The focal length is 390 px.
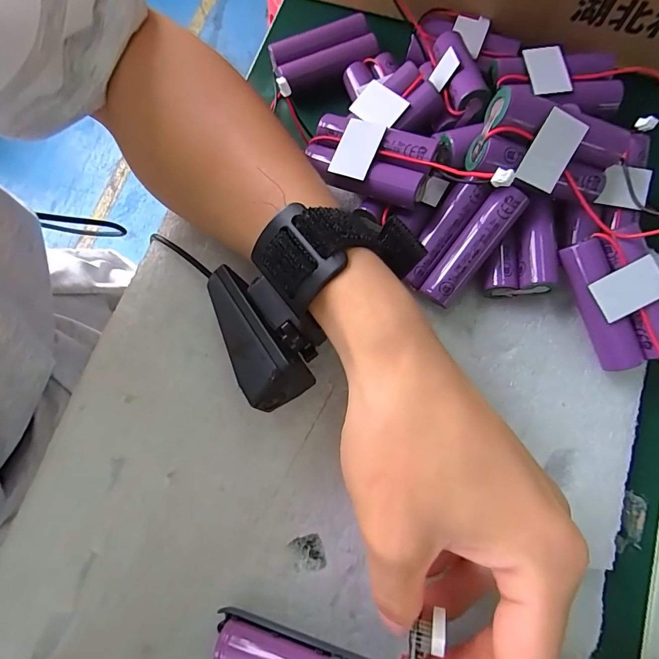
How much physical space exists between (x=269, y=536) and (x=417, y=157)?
7.87 inches

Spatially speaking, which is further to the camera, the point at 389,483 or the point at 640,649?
the point at 640,649

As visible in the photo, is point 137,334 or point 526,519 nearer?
point 526,519

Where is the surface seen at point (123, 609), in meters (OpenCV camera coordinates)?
(-0.099, 0.134, 0.188)

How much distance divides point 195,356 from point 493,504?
0.162 metres

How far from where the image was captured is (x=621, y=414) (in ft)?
0.655

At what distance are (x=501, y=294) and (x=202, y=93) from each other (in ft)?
0.592

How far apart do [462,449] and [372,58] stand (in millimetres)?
244

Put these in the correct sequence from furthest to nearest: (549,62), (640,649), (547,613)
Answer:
(549,62) > (640,649) > (547,613)

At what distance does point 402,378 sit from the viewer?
0.414 feet

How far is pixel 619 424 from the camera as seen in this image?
19.9 cm

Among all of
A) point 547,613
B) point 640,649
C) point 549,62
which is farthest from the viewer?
point 549,62

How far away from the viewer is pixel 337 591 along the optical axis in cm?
18.9

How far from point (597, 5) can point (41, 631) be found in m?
0.435

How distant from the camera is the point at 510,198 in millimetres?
190

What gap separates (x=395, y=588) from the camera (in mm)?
132

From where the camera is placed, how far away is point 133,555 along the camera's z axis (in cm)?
19.3

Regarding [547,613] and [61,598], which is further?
[61,598]

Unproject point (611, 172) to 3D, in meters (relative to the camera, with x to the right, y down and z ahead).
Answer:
(0.145, -0.081, 0.202)

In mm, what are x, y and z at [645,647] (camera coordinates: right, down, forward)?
(146, 147, 182)

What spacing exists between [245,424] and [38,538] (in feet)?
0.375

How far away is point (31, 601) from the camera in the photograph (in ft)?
0.619

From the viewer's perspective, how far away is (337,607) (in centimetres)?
18.7
